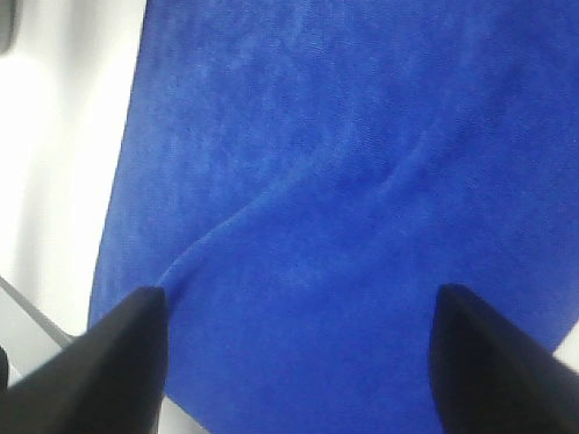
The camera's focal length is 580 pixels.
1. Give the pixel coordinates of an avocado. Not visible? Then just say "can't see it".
can't see it
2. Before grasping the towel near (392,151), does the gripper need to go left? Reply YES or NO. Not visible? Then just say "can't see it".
NO
